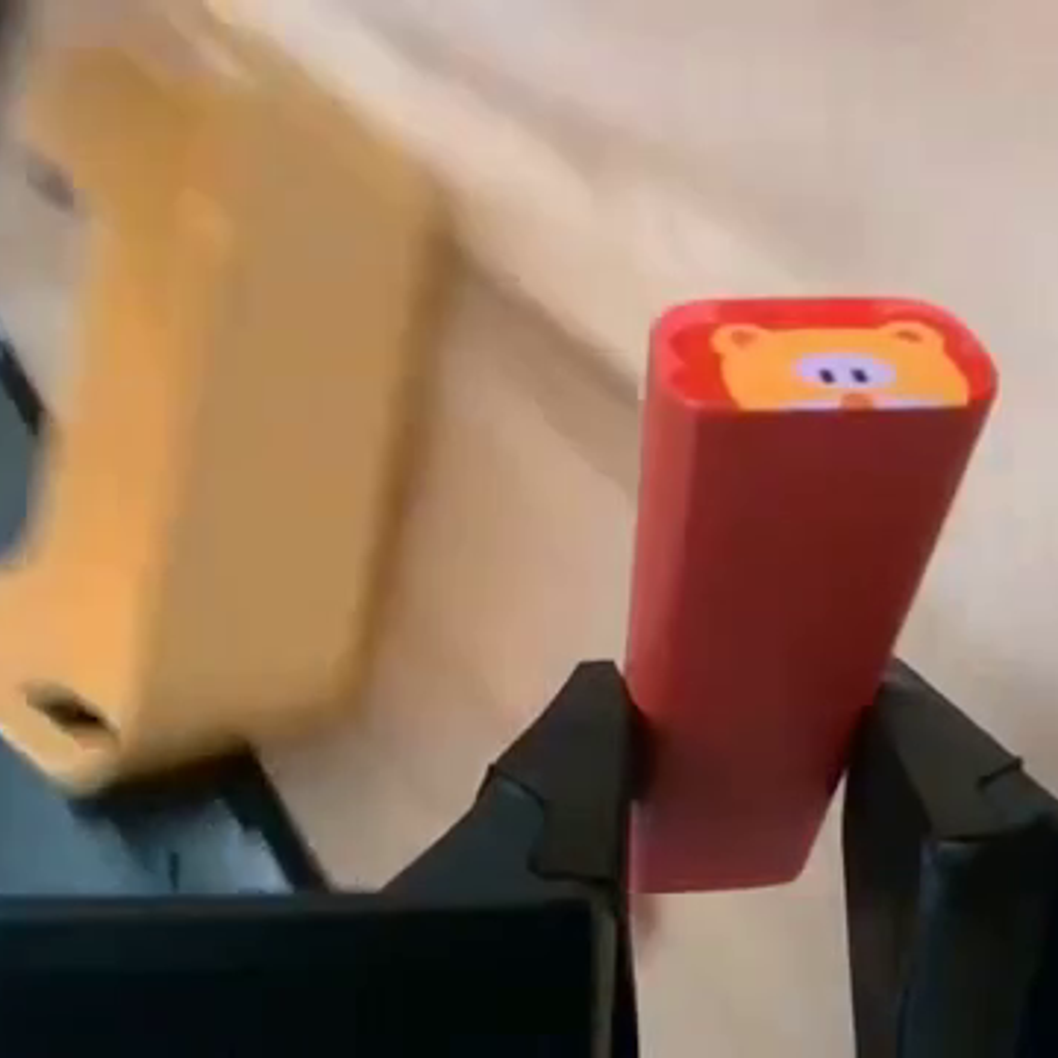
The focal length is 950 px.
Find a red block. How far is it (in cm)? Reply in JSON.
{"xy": [815, 409], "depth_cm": 6.6}
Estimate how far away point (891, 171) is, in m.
0.197
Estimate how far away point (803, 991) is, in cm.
19.9
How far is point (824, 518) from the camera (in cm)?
7.3
